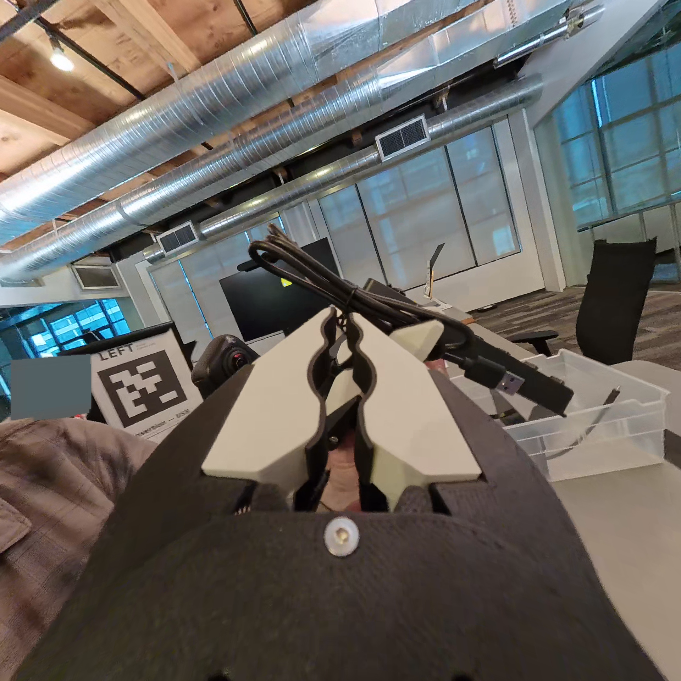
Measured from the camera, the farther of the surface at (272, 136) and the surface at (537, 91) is the surface at (537, 91).
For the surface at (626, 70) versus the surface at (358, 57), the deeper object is the surface at (626, 70).
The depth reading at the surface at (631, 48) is three hundred thirty-four centimetres.
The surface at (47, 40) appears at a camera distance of two hundred one centimetres.
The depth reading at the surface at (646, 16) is two hundred thirty-nine centimetres.
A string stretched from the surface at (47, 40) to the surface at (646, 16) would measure four hundred sixty-seven centimetres.
